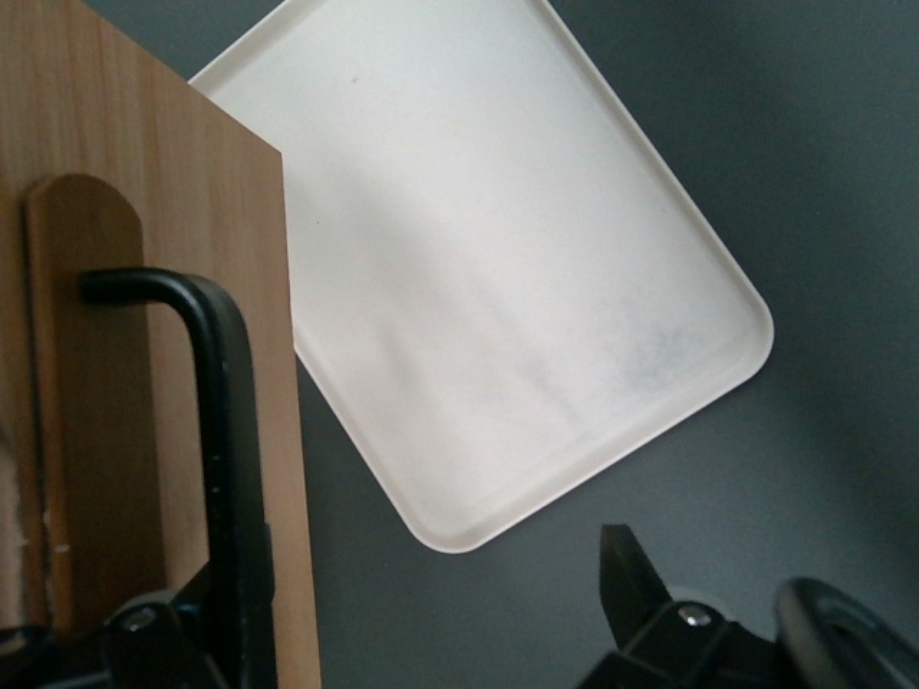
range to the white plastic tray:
36.6 centimeters.
